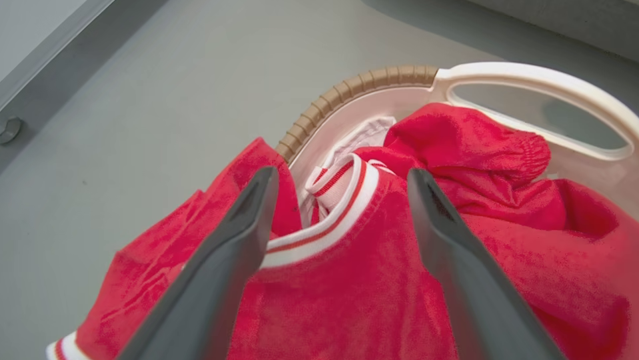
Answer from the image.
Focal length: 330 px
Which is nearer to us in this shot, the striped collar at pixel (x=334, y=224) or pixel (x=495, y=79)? The striped collar at pixel (x=334, y=224).
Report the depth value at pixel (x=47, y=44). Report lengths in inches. 13.3 inches.
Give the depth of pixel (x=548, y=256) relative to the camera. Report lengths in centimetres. 12.8 centimetres.
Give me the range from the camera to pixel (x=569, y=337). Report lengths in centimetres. 12.4 centimetres.
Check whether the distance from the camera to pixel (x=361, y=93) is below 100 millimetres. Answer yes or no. No.
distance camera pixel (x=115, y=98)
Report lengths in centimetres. 39.1 centimetres.
